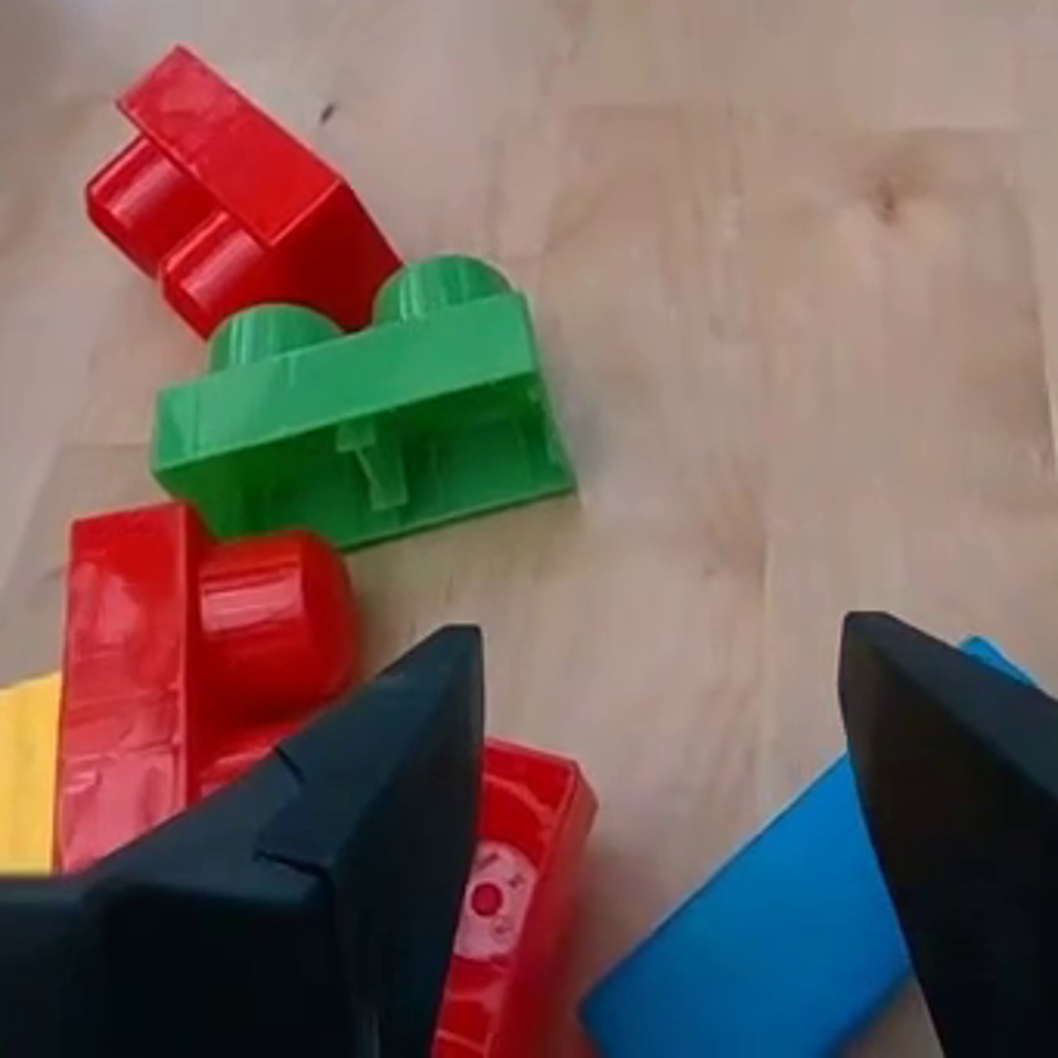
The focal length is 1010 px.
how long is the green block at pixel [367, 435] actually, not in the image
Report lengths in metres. 0.062 metres.
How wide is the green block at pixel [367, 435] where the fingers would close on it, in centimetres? 4.1 centimetres.
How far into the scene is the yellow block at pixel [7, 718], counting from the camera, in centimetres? 15.9 centimetres.
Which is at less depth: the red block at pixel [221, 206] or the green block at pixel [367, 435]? The green block.
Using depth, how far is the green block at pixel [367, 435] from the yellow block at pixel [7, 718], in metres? 0.073 metres.
